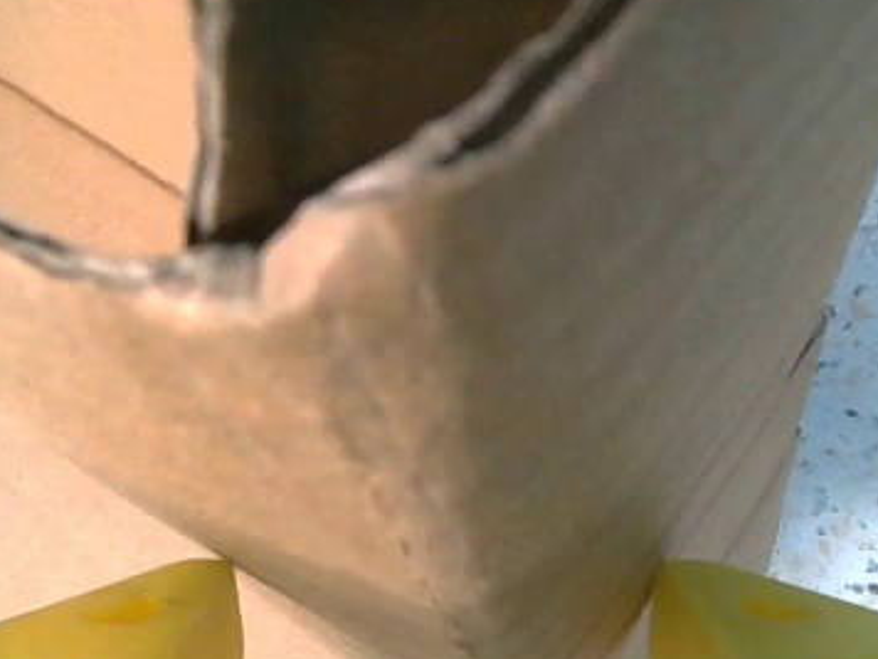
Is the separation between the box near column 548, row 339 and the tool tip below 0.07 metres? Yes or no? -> Yes
